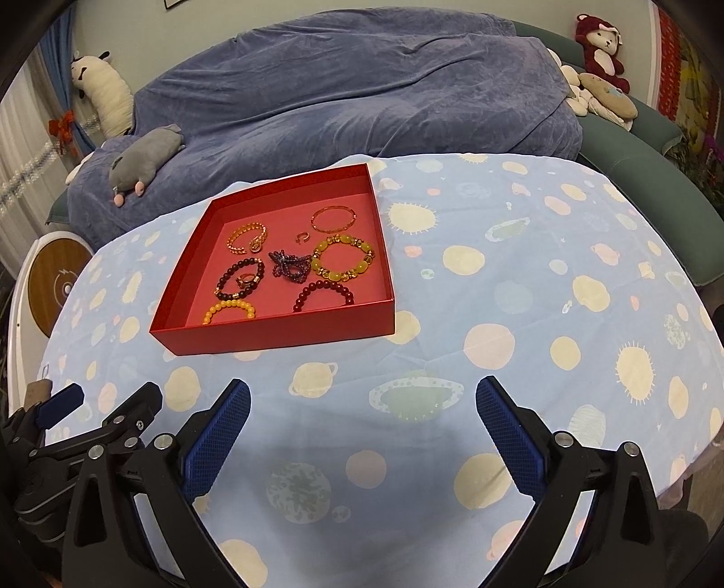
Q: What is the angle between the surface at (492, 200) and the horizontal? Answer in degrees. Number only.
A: 0
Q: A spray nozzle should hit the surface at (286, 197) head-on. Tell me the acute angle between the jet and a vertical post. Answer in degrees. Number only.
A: 85
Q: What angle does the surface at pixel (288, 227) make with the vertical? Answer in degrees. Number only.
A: 89
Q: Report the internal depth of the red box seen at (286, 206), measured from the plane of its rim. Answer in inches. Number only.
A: 1.9
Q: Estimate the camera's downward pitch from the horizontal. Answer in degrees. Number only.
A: 51
